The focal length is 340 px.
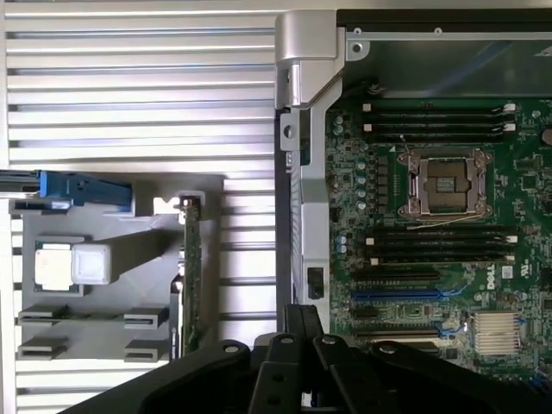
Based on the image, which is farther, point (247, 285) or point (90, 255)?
point (247, 285)

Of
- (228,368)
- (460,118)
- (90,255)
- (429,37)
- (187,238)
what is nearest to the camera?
(228,368)

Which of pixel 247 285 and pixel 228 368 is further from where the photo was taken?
pixel 247 285

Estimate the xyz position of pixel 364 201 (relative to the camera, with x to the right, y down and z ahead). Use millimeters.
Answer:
(92, -10, 356)

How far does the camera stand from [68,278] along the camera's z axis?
35.8cm

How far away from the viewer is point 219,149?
0.38 m

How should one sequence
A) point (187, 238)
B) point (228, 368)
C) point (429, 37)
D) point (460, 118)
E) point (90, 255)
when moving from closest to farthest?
point (228, 368), point (429, 37), point (90, 255), point (187, 238), point (460, 118)

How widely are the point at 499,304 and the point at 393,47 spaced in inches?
11.76

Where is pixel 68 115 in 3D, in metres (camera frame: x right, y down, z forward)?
(-0.232, -0.107, 0.377)

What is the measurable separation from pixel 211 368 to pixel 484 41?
0.800 feet

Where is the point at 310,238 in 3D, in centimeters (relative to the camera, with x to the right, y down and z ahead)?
(2.0, 1.7, 20.8)

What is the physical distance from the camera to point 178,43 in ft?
1.23

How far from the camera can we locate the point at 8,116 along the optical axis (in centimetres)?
37.7

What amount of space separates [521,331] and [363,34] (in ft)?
1.16

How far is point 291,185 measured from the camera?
0.34 meters

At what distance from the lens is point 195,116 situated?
37.7 cm

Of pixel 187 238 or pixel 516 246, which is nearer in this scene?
pixel 187 238

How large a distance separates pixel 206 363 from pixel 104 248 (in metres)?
0.17

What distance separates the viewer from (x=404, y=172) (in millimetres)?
356

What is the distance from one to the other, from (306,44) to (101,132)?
0.27 metres

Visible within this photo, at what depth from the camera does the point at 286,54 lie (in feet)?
0.69

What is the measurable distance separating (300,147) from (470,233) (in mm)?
240

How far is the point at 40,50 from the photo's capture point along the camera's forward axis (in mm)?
376
